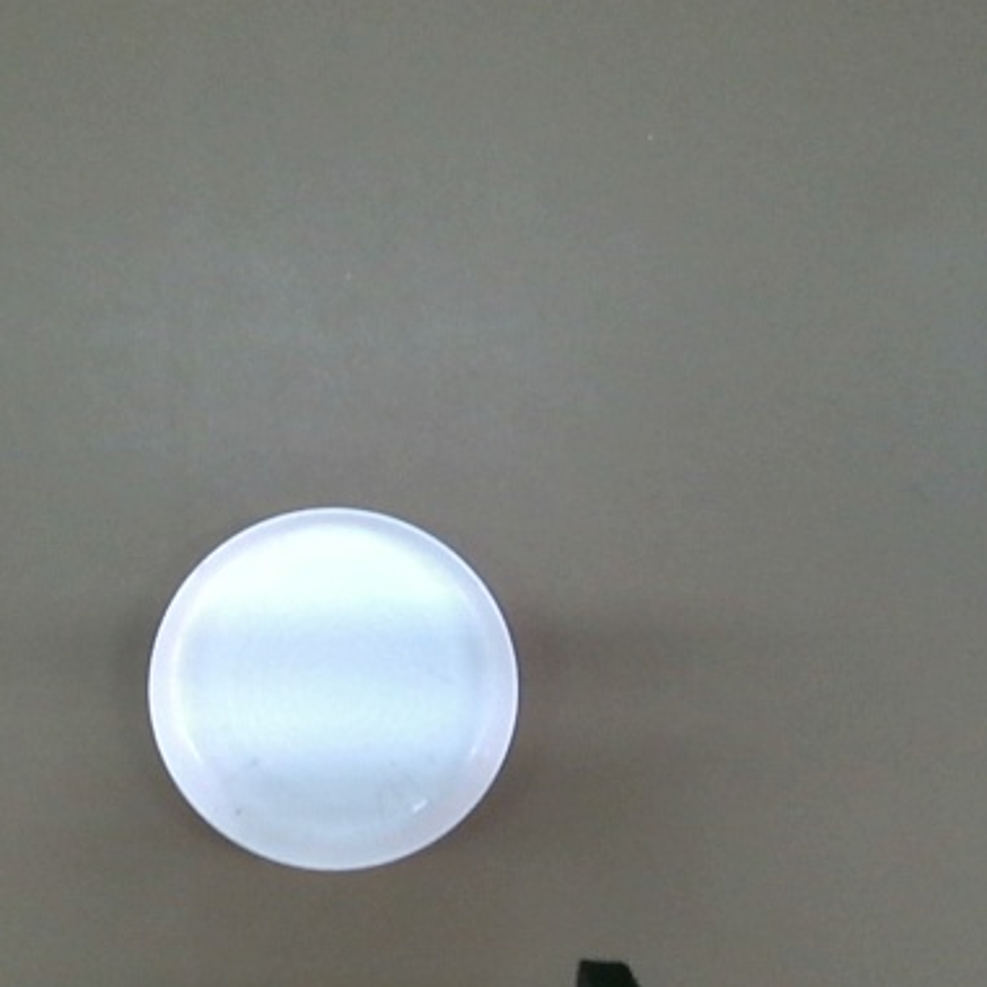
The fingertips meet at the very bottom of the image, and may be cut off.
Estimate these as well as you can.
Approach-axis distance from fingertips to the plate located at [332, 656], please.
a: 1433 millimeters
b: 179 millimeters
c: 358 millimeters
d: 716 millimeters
c

